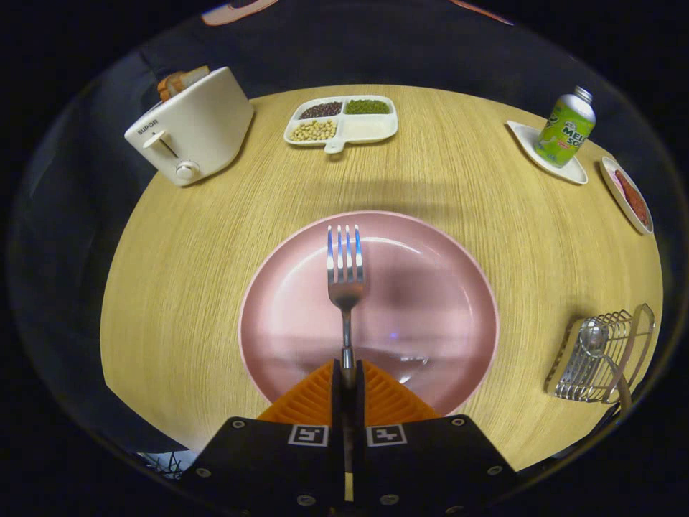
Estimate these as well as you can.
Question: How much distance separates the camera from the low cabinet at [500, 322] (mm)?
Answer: There isn't a low cabinet in this view.

Question: The spot at pixel [395, 255] or the light wood-grain worktop at [185, 273]: which one is nearer the camera?
Answer: the spot at pixel [395, 255]

Question: Measure how far the spot at pixel [367, 295] and the spot at pixel [491, 417] are from each other. Answer in mm.
Answer: 185 mm

Question: Where in the image do you see the round pink plate, and how far from the camera (in mm)?
Answer: [429, 301], 182 mm

Question: Could you check if the spot at pixel [298, 291] is closer to the camera than 82 mm?
Answer: no

